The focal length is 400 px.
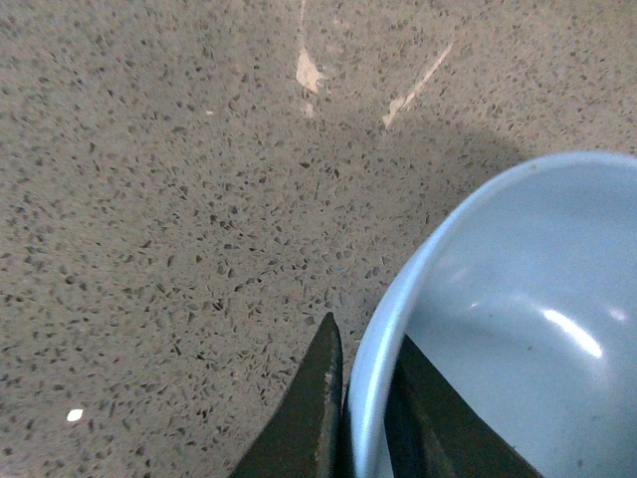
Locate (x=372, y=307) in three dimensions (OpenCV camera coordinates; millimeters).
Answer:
(18, 20, 130)

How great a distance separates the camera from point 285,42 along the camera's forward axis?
0.501 ft

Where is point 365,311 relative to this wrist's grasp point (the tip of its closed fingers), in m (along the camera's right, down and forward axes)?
(0.007, 0.000, 0.027)

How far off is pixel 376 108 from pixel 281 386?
0.347ft

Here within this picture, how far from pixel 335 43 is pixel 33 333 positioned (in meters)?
0.14

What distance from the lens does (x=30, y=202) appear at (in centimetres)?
12.2

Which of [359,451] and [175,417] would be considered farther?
[175,417]

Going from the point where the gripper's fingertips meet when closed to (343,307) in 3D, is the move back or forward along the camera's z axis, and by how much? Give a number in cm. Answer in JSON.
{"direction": "forward", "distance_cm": 2.6}

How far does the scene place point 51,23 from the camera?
13.9 centimetres

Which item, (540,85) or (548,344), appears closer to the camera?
(548,344)

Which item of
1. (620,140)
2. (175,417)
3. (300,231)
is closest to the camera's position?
(175,417)

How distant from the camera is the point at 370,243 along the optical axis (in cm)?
13.6

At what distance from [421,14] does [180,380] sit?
17.0 cm

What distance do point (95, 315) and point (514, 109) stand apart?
0.564 feet

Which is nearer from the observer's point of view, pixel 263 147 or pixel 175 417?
pixel 175 417

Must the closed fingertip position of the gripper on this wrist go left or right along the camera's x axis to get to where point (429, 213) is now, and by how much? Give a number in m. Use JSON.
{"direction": "right", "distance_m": 0.031}

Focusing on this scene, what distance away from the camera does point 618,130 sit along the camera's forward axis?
6.63 inches

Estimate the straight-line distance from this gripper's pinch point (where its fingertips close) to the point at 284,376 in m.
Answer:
0.03

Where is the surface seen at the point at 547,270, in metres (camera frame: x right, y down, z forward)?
(0.071, 0.008, 0.122)

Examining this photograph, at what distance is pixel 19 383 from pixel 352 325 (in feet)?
0.31

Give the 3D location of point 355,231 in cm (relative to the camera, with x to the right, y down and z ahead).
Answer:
(1.3, -0.5, 13.6)

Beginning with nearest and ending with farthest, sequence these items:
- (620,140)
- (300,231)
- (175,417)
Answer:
(175,417), (300,231), (620,140)

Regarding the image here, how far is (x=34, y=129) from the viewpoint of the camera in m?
0.13

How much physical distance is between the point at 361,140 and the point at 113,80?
0.09 meters

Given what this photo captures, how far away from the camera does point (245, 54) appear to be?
14.8cm

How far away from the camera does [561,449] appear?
12.2 cm

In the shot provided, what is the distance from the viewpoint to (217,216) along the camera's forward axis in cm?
13.0
